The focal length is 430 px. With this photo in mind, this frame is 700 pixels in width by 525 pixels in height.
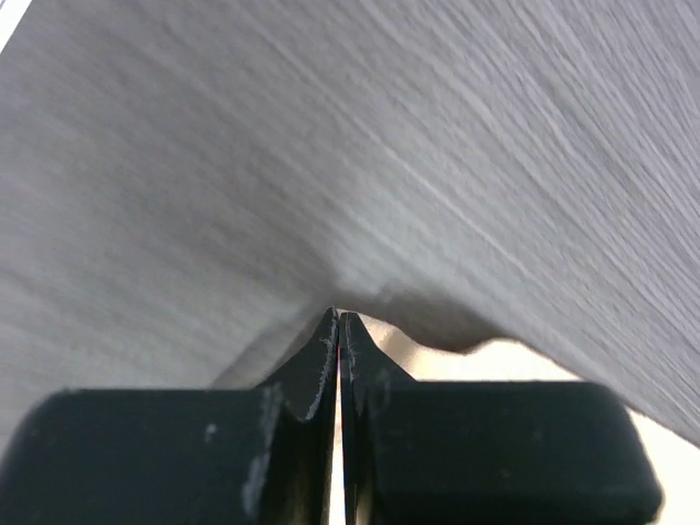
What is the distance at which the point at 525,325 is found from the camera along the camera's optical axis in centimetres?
18.7

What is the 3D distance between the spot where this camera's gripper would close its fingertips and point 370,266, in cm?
2.2

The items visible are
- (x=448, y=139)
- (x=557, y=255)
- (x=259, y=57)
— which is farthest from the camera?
(x=557, y=255)

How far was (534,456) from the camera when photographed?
1.21 inches

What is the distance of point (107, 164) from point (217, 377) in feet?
0.275

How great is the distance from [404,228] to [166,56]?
0.298 feet

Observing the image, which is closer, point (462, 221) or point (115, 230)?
point (115, 230)

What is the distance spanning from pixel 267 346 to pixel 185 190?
0.064m

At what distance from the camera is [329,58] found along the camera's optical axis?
0.418ft

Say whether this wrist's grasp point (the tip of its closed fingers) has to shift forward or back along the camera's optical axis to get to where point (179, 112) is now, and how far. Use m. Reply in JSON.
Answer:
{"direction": "back", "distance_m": 0.025}

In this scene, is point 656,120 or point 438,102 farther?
point 656,120

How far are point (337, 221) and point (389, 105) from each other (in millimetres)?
41

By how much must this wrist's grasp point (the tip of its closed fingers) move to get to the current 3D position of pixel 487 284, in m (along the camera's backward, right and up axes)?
(-0.024, 0.058, 0.010)

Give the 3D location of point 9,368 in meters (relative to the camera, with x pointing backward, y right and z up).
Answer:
(-0.142, -0.115, -0.035)

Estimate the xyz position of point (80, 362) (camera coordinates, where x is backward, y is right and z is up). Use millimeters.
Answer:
(-147, -94, -34)

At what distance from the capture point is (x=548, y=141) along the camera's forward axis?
0.154m

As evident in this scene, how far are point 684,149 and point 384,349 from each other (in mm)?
144

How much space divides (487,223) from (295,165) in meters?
0.075

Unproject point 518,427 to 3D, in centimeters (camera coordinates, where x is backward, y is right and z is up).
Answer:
(-3.2, 1.3, -1.2)

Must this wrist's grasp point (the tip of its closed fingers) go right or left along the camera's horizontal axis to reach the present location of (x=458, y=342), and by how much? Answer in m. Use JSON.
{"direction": "right", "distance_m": 0.049}

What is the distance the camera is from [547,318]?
188 mm

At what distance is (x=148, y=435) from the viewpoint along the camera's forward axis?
0.102ft

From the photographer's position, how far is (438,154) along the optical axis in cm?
14.7

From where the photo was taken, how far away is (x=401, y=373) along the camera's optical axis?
88 millimetres

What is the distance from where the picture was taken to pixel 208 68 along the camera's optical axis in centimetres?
12.1

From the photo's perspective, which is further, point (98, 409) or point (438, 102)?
point (438, 102)

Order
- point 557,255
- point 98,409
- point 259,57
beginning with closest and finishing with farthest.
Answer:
1. point 98,409
2. point 259,57
3. point 557,255
